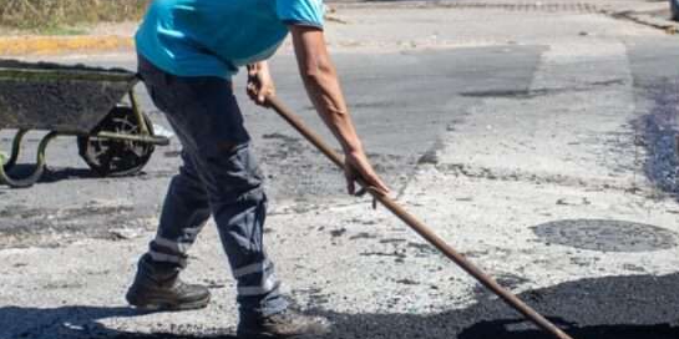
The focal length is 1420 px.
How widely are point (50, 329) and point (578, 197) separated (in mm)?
3290

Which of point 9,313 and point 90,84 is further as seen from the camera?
point 90,84

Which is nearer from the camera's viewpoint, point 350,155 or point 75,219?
point 350,155

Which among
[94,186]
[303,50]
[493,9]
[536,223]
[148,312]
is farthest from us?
[493,9]

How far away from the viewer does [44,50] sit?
1605 cm

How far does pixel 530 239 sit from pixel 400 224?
69cm

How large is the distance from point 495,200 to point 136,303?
2.65m

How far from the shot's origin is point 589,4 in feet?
68.8

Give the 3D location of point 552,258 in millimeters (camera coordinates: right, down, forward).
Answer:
(974, 409, 6459)

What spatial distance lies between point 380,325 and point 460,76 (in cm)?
778

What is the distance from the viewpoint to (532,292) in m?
5.83

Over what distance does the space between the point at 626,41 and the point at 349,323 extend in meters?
10.9

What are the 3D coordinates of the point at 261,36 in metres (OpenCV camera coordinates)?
(-0.27, -0.47, 5.09)

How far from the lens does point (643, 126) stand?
9.94 metres

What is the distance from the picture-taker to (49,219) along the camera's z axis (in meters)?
7.66

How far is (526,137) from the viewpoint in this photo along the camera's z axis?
958 cm

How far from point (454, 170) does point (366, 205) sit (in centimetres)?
108

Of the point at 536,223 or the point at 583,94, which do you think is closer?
the point at 536,223

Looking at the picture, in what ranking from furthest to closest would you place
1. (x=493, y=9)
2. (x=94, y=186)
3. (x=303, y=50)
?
(x=493, y=9), (x=94, y=186), (x=303, y=50)

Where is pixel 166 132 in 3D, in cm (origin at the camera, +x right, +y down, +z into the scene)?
(-105, -22, 890)

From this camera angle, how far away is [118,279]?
6.34 meters

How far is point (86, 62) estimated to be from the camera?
49.4 feet

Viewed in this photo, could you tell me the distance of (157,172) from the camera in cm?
891
